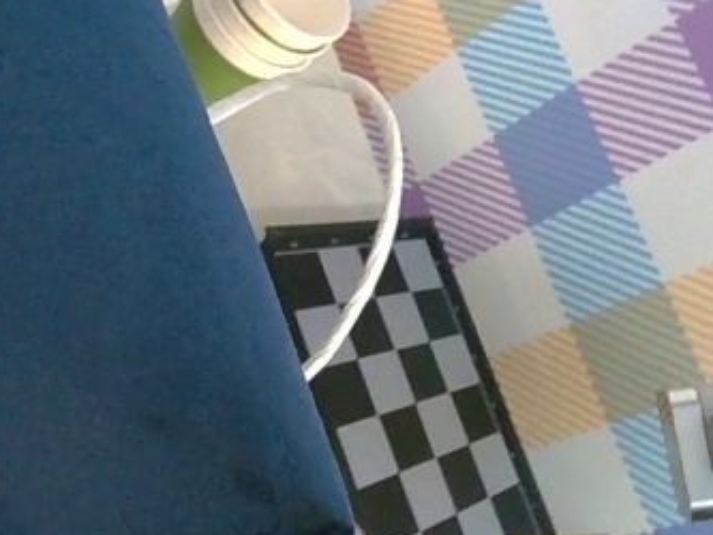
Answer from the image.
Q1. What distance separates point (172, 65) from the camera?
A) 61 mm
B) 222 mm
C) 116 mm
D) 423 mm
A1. C

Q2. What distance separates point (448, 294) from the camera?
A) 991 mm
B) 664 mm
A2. B

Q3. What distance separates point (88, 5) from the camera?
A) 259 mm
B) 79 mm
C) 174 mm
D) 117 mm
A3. D

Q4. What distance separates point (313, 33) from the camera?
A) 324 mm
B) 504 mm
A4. B

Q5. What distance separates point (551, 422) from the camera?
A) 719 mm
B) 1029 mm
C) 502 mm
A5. A

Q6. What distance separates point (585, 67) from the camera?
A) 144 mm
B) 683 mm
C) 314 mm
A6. B

